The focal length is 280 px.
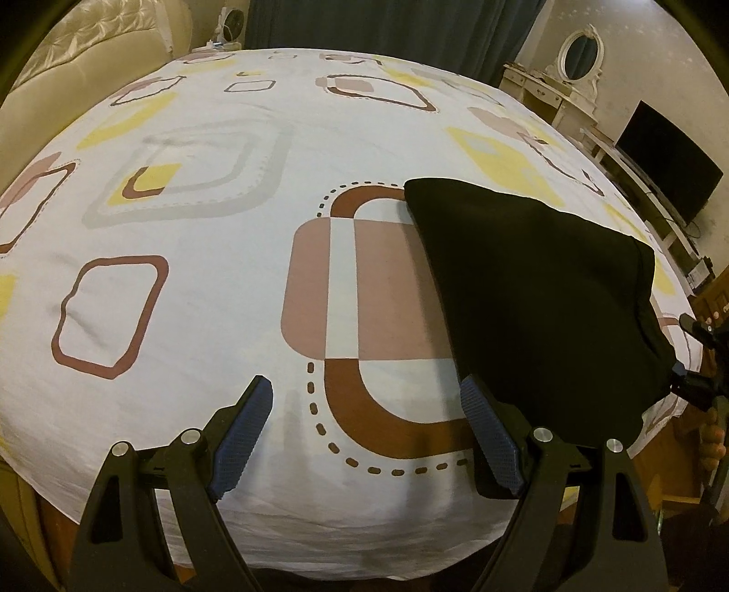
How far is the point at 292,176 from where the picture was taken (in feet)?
0.798

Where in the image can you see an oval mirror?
[582, 58]

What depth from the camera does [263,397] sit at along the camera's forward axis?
0.349ft

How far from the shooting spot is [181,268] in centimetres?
16.4

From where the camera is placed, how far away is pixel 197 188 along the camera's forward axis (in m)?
0.215

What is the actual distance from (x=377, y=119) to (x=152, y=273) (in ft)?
1.257

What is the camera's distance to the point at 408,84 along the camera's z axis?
607 millimetres

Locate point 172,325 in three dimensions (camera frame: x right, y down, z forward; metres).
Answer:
(-0.120, 0.014, 0.141)

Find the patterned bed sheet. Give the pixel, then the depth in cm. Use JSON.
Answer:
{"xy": [205, 318], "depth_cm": 14.9}

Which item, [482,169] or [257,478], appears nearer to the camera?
[257,478]

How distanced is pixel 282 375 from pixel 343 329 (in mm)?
45

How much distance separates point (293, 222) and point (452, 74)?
1591mm

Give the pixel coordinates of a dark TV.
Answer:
(665, 154)

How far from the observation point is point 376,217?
227mm

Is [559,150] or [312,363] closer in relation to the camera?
[312,363]

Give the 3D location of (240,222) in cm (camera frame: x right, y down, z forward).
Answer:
(-9.9, -6.4, 19.7)

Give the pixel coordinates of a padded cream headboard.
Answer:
(68, 68)

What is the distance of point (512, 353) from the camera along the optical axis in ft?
0.461

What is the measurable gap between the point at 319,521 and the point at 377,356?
0.099 metres

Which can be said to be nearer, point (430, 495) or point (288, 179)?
point (430, 495)

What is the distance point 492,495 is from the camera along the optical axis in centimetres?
11.6
